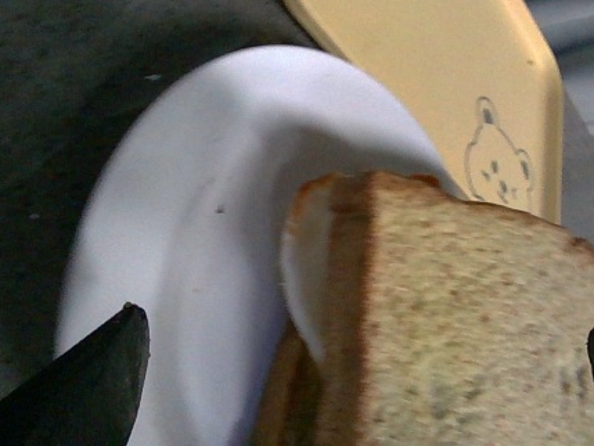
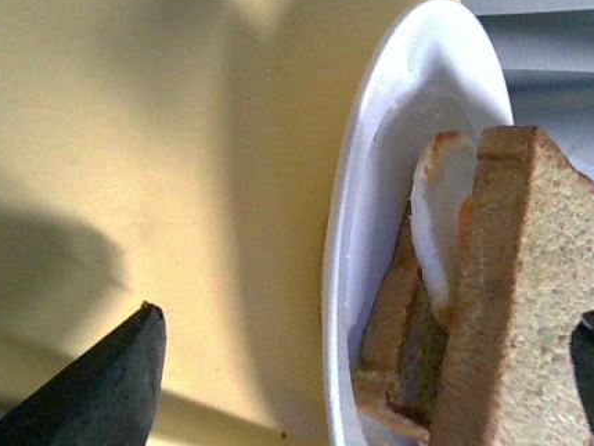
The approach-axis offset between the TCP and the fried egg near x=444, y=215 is 8.7 cm.
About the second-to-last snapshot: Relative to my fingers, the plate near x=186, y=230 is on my left.
